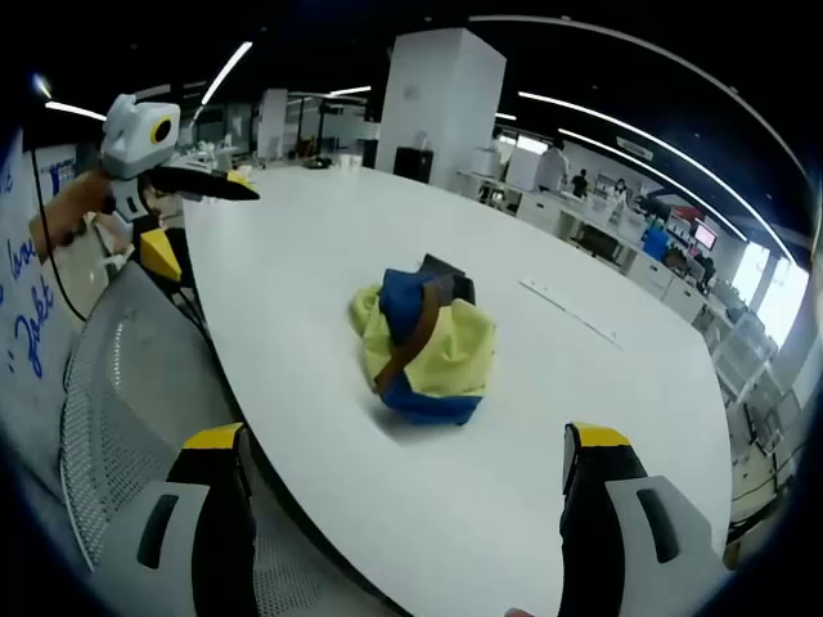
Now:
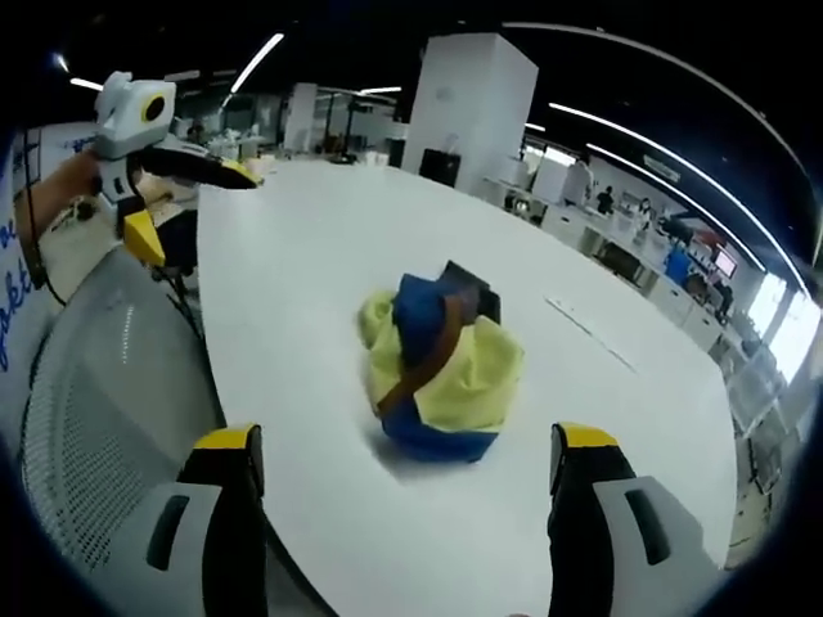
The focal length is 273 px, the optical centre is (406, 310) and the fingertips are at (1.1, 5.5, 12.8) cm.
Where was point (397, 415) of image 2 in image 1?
[391, 388]
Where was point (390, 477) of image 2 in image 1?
[389, 441]
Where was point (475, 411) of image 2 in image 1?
[458, 379]
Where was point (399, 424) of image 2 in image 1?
[394, 395]
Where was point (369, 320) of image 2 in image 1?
[359, 311]
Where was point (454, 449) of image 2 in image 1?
[444, 412]
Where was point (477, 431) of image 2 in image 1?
[463, 395]
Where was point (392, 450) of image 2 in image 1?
[390, 417]
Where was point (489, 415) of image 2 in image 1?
[471, 381]
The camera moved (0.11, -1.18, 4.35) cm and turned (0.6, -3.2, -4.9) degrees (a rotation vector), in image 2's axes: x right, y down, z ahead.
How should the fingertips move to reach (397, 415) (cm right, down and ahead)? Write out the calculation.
Match in image 1: (391, 388)
Lens distortion: too large to triangulate
Estimated depth ~ 22.5 cm
Right of the camera ~ -0.8 cm
Down from the camera ~ 9.2 cm
Offset = (right, down, depth) - fingertips = (-0.8, 9.2, 22.5) - (1.1, 5.5, 12.8) = (-1.9, 3.7, 9.7) cm
Is that point where the fingertips would close? no
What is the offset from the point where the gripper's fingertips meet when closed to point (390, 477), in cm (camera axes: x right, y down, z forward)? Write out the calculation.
Match in image 1: (389, 441)
Lens distortion: too large to triangulate
Estimated depth ~ 20.3 cm
Right of the camera ~ -1.4 cm
Down from the camera ~ 14.4 cm
Offset = (right, down, depth) - fingertips = (-1.4, 14.4, 20.3) - (1.1, 5.5, 12.8) = (-2.5, 8.9, 7.5) cm
Is that point where the fingertips would close? no
